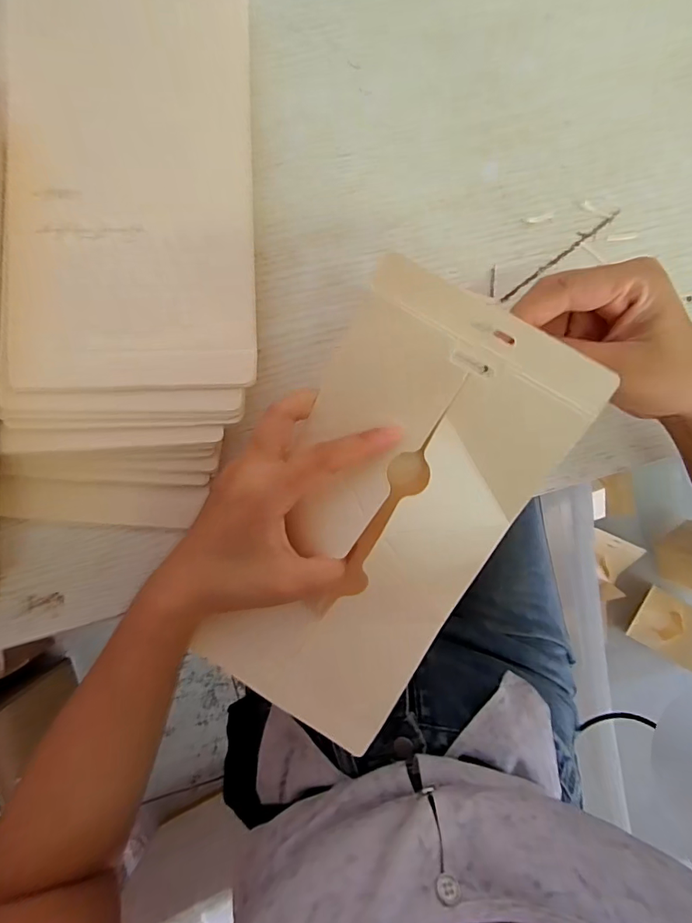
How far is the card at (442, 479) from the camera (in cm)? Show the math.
Edge pixels: (506, 309), (269, 702)
Real size ≈ 25.3 cm
Apparent size = √((506 - 269)² + (702 - 309)²) = 459 px
Focal length ≈ 470 px
Depth = focal length · real size / apparent size = 470 · 25.3 / 459 = 25.9 cm
